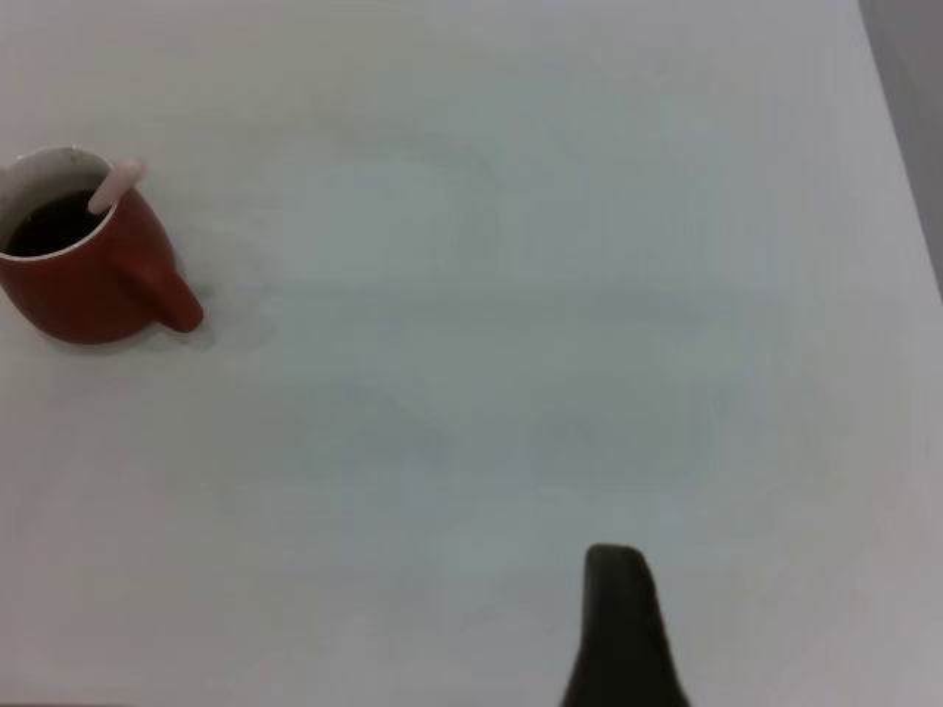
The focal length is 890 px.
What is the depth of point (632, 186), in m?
0.621
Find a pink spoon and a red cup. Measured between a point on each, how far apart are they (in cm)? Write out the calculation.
Pink spoon: at (114, 186), depth: about 50.5 cm
Red cup: at (81, 267), depth: about 49.9 cm
Gap across the image: about 4.9 cm
Depth gap = 50.5 - 49.9 = 0.6 cm
Total distance = sqrt(gap across the image^2 + depth gap^2) = sqrt(4.9^2 + 0.6^2) = 4.9 cm
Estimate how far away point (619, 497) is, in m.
0.507
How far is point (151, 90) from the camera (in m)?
0.666
